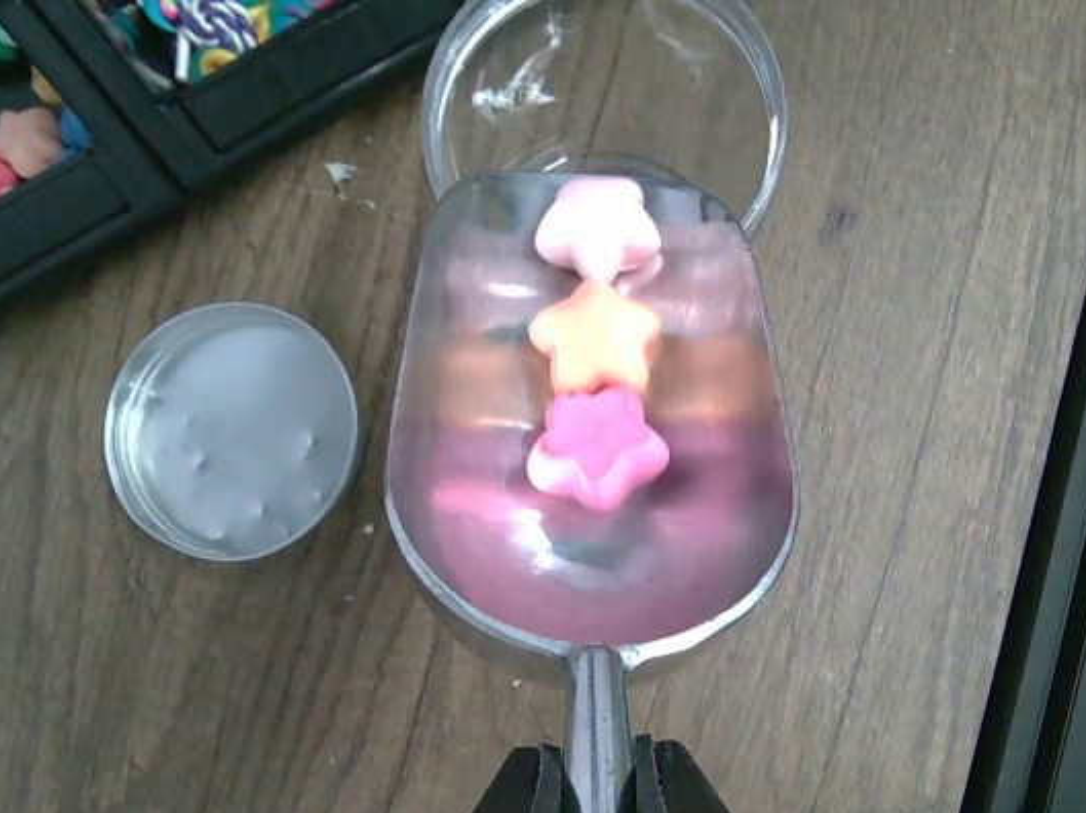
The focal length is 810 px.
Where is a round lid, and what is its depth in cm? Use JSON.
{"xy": [233, 415], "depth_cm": 27.9}
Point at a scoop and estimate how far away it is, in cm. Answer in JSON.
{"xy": [575, 596], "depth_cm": 10.7}
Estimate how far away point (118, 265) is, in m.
0.284
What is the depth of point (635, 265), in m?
0.141
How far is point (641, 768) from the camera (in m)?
0.083
